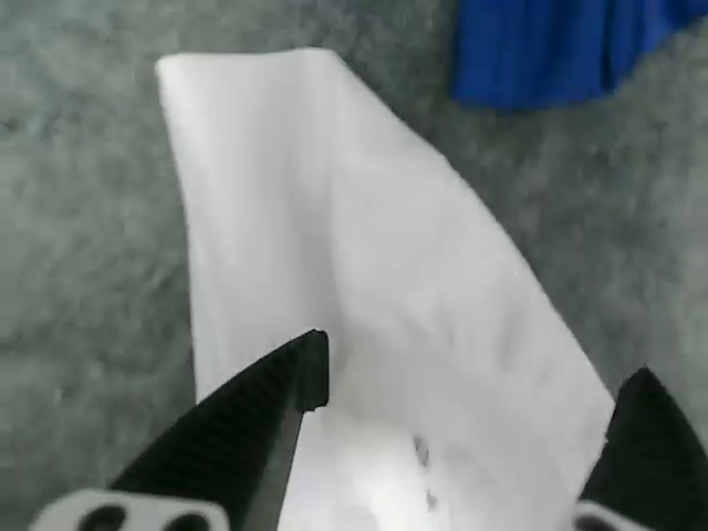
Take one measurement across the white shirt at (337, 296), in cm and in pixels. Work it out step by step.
Actual span ≈ 10.1 cm
Endpoints: (191, 314), (533, 273)
Apparent span = √((533 - 191)² + (314 - 273)²) = 344 px
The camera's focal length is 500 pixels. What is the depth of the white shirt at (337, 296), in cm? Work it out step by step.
Distance from the camera = focal length × actual span / apparent span = 500 × 10.1 / 344 = 14.7 cm
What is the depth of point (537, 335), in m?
0.148
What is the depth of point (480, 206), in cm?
14.1
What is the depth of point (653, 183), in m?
0.149
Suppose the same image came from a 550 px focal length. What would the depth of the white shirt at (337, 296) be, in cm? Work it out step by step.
Distance from the camera = focal length × actual span / apparent span = 550 × 10.1 / 344 = 16.1 cm
